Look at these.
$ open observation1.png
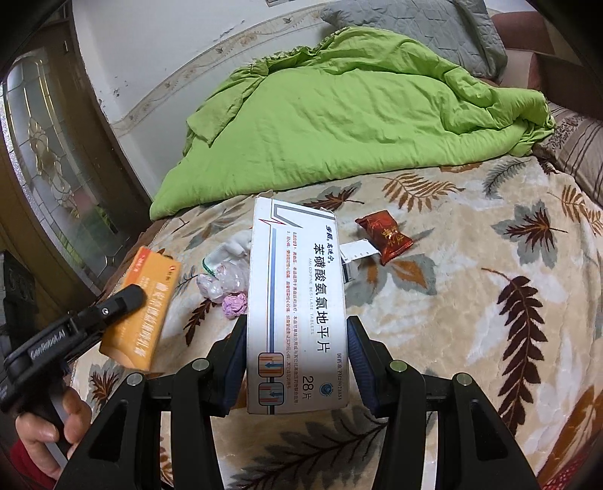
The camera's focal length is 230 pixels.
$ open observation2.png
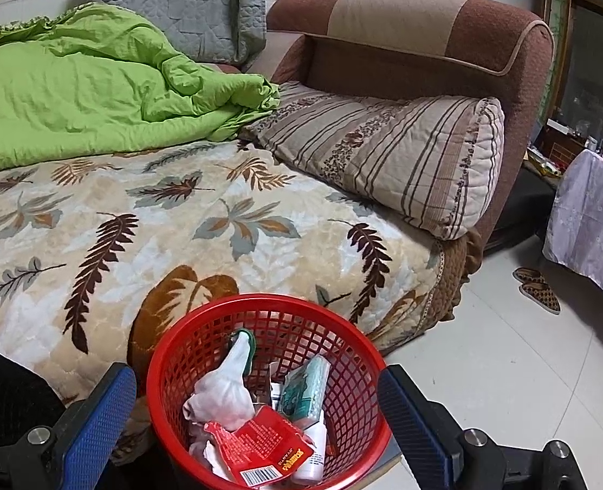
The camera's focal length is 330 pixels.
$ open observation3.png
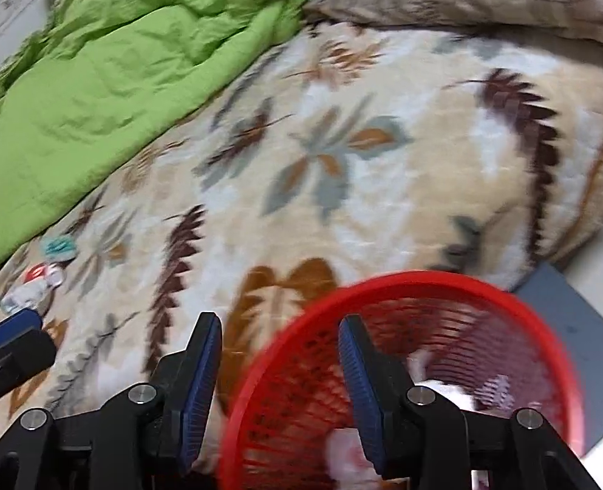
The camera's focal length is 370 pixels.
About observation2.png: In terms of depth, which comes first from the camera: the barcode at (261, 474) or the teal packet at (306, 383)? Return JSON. {"value": "barcode"}
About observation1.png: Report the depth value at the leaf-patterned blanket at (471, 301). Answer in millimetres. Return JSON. {"value_mm": 178}
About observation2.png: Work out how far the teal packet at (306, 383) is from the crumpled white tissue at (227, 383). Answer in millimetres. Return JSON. {"value_mm": 75}
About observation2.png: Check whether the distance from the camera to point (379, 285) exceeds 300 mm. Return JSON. {"value": true}
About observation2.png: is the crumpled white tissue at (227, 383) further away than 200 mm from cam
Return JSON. {"value": true}
